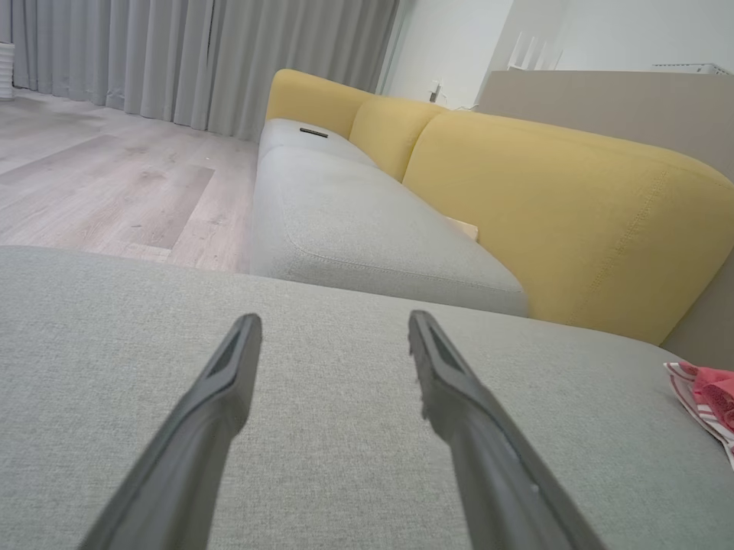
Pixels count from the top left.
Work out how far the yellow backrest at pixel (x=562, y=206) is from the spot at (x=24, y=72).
~411.7 centimeters
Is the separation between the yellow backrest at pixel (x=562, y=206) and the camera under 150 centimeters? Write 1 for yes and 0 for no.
1
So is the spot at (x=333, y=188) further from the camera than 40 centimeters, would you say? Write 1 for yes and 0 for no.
1
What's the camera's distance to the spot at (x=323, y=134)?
~207.4 centimeters
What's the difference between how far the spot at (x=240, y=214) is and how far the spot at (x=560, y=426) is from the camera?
~136.1 centimeters
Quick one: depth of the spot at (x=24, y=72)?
~281.5 centimeters
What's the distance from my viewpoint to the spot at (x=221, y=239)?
~138.4 centimeters
